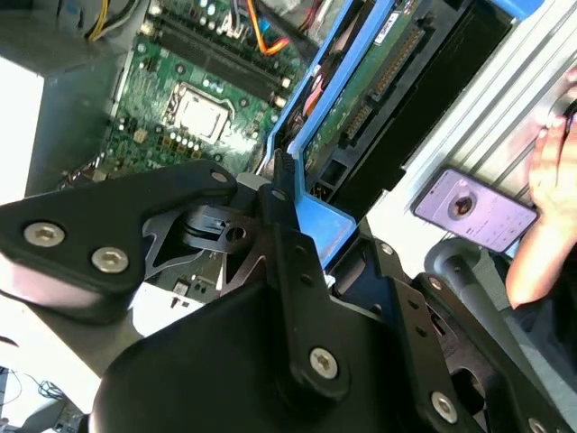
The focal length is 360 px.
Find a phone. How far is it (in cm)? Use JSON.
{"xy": [457, 203], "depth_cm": 46.5}
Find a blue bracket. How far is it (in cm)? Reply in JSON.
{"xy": [329, 225], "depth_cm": 13.0}
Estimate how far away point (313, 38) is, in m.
0.317
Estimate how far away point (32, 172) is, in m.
0.296
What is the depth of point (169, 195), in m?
0.091
